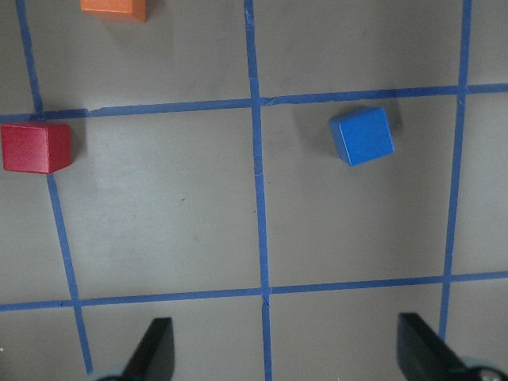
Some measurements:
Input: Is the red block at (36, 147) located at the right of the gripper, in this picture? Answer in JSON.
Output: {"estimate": false}
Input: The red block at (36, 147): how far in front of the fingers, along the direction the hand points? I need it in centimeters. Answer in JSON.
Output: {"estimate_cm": 23}
